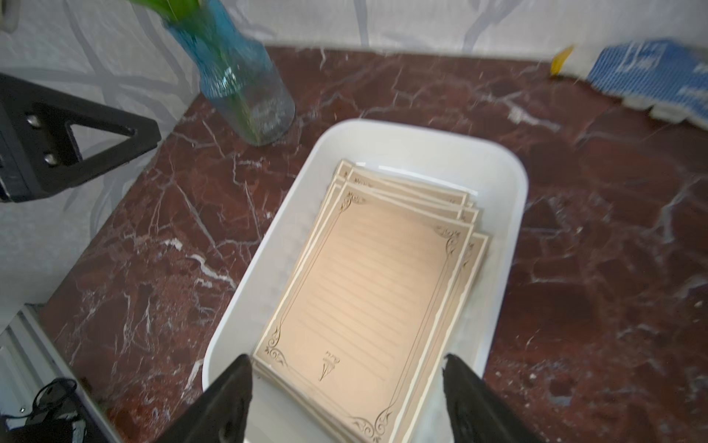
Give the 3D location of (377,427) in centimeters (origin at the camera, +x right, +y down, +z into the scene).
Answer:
(3.3, 19.8, 25.8)

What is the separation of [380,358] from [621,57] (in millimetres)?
467

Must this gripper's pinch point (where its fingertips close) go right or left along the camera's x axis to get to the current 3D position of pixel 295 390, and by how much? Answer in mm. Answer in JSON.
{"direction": "left", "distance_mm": 60}

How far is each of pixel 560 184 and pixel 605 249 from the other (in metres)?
0.080

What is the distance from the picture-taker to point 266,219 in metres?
0.410

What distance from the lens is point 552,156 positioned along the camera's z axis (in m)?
0.315

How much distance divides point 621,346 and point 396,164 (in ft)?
0.937

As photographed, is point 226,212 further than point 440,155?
Yes

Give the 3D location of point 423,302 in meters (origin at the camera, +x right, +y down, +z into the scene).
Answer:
(0.090, 0.086, 0.290)

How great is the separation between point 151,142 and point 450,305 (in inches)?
12.52

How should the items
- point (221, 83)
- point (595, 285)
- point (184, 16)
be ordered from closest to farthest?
1. point (595, 285)
2. point (184, 16)
3. point (221, 83)

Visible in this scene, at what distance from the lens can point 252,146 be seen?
1.582 ft

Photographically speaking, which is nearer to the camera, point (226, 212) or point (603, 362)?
point (603, 362)

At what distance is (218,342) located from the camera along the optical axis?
27.8 cm

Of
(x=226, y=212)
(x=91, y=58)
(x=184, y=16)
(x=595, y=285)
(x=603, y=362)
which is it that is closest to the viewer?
(x=603, y=362)

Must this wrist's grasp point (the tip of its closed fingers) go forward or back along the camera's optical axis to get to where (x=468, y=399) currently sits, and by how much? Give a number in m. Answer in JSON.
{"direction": "back", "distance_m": 0.020}

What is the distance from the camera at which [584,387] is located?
22.9 cm

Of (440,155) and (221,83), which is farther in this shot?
(221,83)

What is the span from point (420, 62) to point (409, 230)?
0.979 ft

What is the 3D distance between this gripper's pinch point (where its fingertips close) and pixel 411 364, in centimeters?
21.0

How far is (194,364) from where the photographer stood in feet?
1.150

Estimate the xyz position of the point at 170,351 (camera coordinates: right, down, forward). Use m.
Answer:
(-0.259, 0.177, 0.368)

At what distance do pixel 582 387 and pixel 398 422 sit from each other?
0.174m

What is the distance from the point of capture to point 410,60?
44.8 cm

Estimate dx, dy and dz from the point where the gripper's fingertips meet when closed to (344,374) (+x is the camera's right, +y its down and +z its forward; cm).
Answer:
(-0.3, 11.1, 19.1)

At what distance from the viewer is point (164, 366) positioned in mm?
362

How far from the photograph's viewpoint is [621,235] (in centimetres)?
26.4
